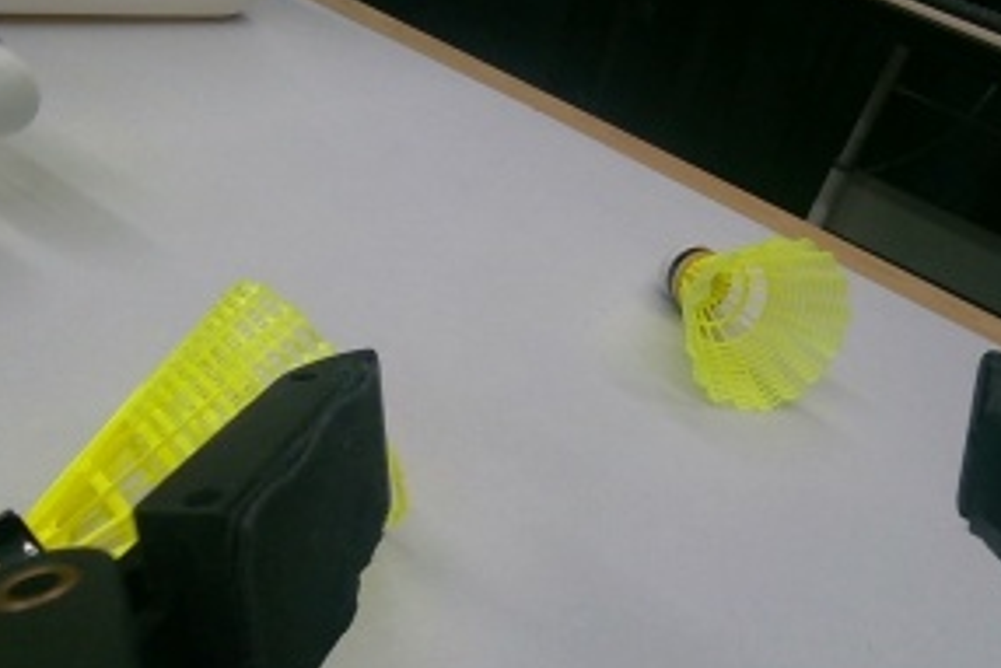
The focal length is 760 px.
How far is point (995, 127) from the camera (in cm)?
149.6
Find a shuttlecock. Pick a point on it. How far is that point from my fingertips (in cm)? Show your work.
Where the fingertips would meet: pixel (667, 387), depth ≈ 11.2 cm
Shuttlecock: pixel (761, 295), depth ≈ 30.2 cm
Ahead = object depth - fingertip depth = 30.2 - 11.2 = 19.0 cm
Right of the fingertips ≈ 5.2 cm
Down from the fingertips ≈ -2.5 cm
Straight-line distance = √(ahead² + right² + down²) = √(19.0² + 5.2² + (-2.5)²) = 19.9 cm
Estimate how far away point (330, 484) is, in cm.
8.0
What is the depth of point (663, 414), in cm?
25.9
